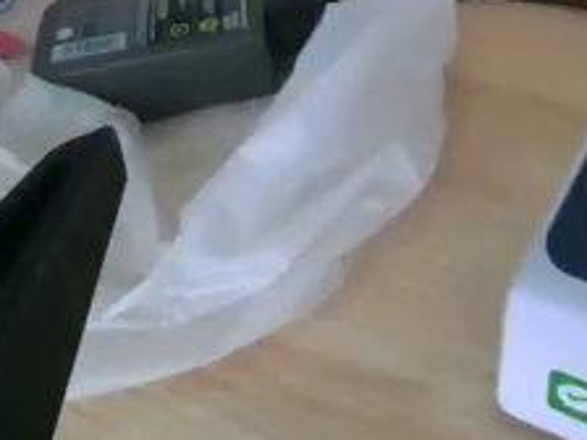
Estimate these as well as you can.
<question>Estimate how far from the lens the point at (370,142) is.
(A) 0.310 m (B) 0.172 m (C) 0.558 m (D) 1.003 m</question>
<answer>A</answer>
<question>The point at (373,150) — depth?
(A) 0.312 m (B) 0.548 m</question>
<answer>A</answer>
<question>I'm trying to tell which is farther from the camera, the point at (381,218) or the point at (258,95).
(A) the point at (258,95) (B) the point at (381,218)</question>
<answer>A</answer>
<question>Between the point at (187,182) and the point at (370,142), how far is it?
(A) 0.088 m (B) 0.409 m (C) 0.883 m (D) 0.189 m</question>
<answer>A</answer>
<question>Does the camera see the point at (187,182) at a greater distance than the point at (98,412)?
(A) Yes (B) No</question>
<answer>A</answer>
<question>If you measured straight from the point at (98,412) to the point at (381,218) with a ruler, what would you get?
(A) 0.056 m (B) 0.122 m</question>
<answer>B</answer>
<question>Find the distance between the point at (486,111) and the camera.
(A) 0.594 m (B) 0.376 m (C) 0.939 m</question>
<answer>B</answer>
